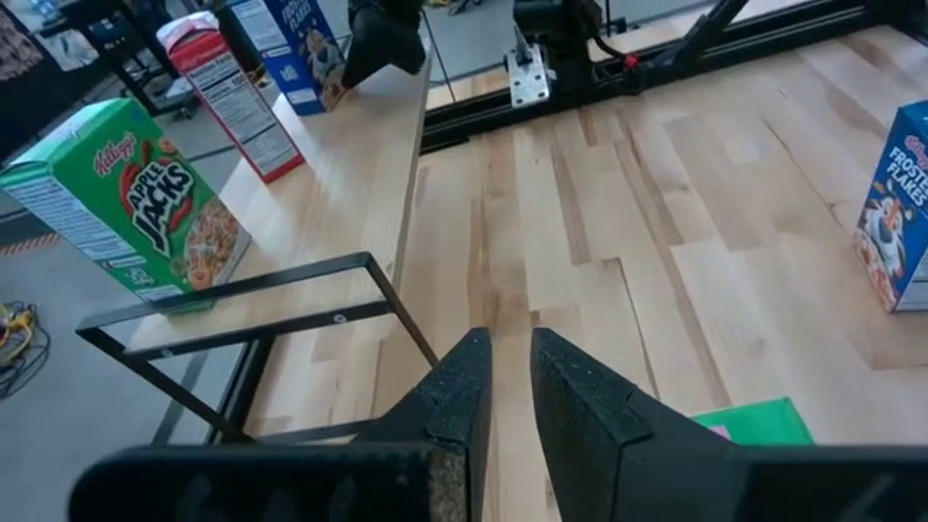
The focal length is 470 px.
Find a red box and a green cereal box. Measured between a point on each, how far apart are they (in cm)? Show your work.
Red box: at (195, 44), depth ≈ 34.0 cm
Green cereal box: at (105, 180), depth ≈ 25.8 cm
Offset in the image plane ≈ 11.5 cm
Depth offset = 34.0 - 25.8 = 8.2 cm
Total distance = √(offset in the image plane² + depth offset²) = √(11.5² + 8.2²) = 14.1 cm
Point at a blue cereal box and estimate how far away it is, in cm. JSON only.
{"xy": [284, 26], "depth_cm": 42.2}
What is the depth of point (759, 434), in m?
0.188
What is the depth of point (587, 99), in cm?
61.5
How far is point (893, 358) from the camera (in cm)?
30.3
